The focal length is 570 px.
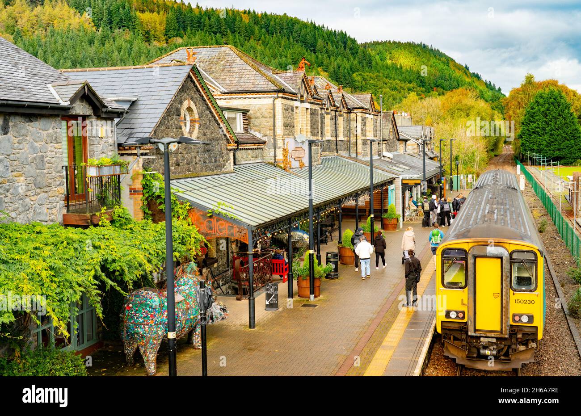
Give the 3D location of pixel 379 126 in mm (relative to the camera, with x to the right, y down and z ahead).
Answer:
(7267, -6663, 46375)

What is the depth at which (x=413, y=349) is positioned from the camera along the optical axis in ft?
42.5

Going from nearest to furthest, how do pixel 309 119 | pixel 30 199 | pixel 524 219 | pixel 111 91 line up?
pixel 30 199, pixel 524 219, pixel 111 91, pixel 309 119

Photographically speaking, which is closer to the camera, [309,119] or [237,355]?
[237,355]

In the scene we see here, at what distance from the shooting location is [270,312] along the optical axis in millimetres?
16344

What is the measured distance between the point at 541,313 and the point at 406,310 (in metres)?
5.32

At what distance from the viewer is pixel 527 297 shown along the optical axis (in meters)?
11.5

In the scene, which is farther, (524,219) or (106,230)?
(524,219)

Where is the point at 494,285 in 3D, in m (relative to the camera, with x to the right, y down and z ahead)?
(4.21, 1.61, 11.72)

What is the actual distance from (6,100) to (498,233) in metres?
10.1

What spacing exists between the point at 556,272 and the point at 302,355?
13689 mm

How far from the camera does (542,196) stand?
153 ft

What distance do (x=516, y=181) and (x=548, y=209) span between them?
14663mm

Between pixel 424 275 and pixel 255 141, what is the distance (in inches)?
345

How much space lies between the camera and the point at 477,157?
68.9m

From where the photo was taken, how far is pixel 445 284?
12.1m

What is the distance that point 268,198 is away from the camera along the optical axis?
733 inches

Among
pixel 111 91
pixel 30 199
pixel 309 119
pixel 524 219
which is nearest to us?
pixel 30 199

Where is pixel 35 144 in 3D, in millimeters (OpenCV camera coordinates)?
(-5188, -1284, 11539)

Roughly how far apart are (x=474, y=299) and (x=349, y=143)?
27595 millimetres

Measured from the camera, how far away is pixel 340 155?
3678 centimetres

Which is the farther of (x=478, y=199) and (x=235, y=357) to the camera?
(x=478, y=199)
